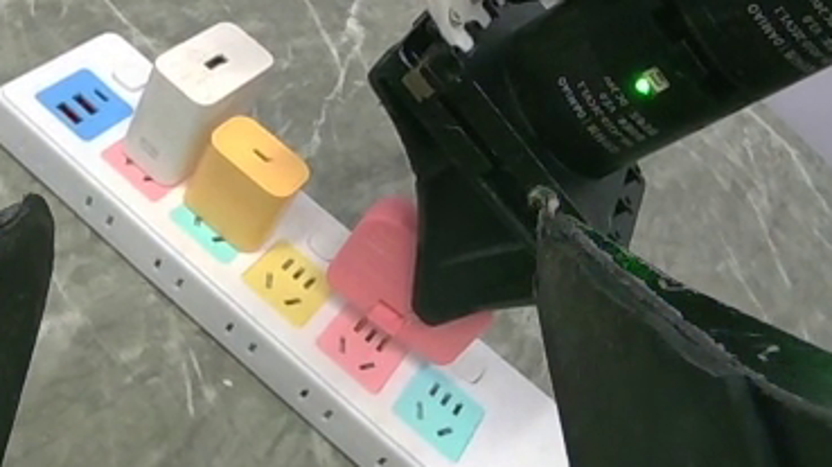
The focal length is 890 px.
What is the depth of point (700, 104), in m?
0.252
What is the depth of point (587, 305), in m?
0.120
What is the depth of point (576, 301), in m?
0.126
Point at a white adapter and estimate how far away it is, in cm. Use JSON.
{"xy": [206, 82], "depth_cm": 37.0}
